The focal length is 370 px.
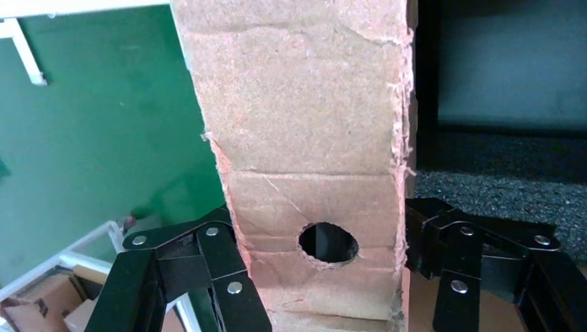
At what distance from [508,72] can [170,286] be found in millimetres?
360

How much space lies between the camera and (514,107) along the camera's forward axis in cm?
35.5

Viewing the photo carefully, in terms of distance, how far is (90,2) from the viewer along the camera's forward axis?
29.30 inches

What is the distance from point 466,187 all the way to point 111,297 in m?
0.29

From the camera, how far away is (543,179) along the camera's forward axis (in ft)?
0.92

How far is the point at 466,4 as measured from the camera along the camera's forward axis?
1.111 ft

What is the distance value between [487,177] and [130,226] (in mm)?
1869

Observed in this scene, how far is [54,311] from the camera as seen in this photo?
1.40 meters

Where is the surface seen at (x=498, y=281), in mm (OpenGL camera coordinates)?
(65, -37, -113)

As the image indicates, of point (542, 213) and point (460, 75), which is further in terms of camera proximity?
point (460, 75)

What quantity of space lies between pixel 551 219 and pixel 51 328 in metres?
1.66

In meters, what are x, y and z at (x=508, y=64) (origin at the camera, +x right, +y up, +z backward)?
(0.206, 0.097, -0.343)

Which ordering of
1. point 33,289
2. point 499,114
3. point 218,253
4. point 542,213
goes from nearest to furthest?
point 218,253 < point 542,213 < point 499,114 < point 33,289

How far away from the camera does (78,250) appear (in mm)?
1654

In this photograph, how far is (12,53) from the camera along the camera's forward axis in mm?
1644

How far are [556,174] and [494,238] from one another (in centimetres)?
22.5

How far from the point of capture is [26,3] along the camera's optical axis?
680 millimetres

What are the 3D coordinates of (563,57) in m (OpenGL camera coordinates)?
(0.243, 0.098, -0.321)

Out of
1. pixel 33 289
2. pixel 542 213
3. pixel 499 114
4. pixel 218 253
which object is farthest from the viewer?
pixel 33 289

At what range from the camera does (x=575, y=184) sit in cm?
27.1

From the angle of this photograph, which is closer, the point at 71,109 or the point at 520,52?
the point at 520,52

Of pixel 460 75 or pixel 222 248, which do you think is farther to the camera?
pixel 460 75

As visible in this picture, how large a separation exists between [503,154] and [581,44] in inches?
4.53
